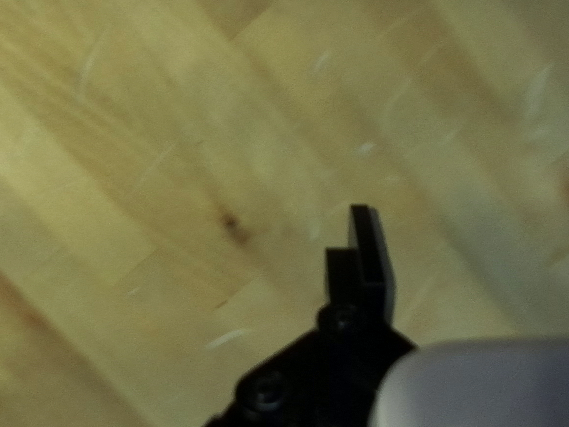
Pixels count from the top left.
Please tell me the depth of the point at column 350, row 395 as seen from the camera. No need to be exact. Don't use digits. ten centimetres
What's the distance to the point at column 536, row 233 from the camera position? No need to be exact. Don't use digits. twenty-six centimetres
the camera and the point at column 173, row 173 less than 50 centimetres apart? yes
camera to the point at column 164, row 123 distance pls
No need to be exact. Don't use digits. twenty-four centimetres
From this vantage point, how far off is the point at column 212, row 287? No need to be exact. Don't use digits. twenty-five centimetres
